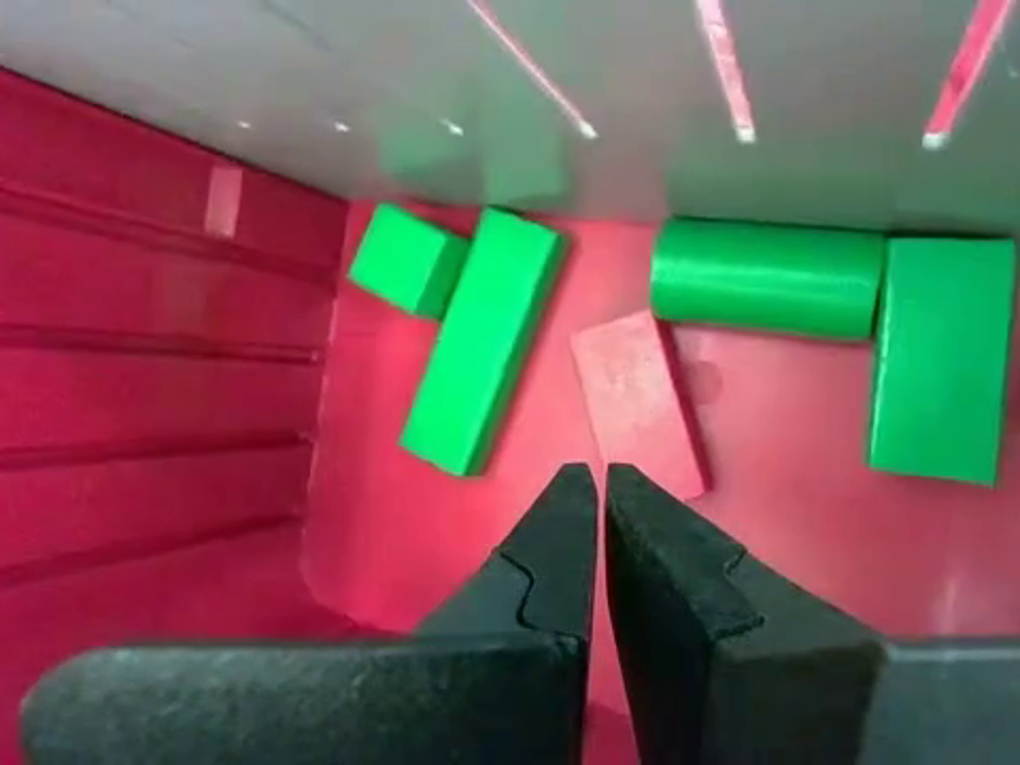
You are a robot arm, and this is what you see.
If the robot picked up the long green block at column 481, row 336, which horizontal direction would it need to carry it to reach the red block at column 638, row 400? right
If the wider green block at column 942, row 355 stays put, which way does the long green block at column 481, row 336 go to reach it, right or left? right
